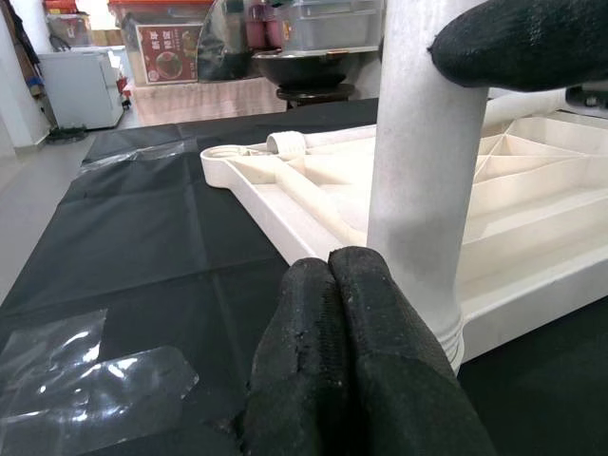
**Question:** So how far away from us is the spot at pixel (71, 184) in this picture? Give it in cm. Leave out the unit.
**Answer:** 47.0

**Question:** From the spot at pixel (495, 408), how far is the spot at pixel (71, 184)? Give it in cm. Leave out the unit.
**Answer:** 49.2

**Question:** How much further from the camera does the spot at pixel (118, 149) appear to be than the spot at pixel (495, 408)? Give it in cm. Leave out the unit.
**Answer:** 40.8

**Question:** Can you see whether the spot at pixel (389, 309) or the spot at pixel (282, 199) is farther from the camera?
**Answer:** spot at pixel (282, 199)

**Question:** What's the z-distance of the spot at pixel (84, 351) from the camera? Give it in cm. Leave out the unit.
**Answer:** 22.7

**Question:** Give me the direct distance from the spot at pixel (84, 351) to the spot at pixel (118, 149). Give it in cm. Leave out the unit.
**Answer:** 43.8

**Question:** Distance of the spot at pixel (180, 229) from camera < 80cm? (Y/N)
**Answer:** Y.

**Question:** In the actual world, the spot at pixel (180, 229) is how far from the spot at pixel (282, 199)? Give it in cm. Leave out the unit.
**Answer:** 9.8

